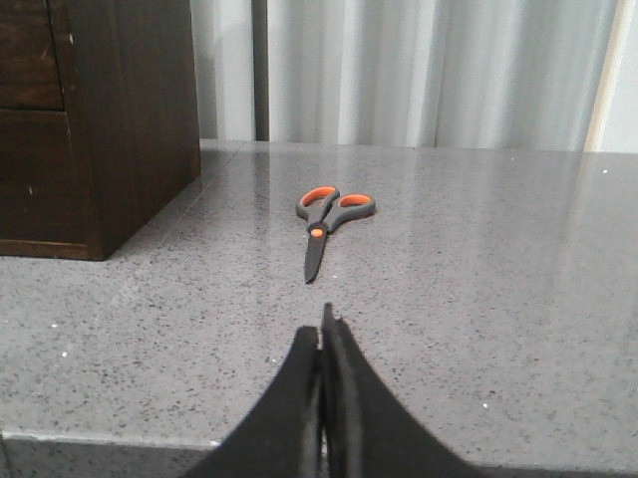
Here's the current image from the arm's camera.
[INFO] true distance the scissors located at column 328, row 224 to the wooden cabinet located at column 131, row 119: 19.0cm.
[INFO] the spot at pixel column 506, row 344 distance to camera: 29.6cm.
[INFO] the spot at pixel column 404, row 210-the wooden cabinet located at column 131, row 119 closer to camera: The wooden cabinet located at column 131, row 119.
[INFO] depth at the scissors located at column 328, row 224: 45.1cm.
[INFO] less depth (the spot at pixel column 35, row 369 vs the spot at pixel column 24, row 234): The spot at pixel column 35, row 369.
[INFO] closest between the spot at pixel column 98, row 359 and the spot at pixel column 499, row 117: The spot at pixel column 98, row 359.
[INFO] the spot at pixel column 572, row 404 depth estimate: 25.0cm.
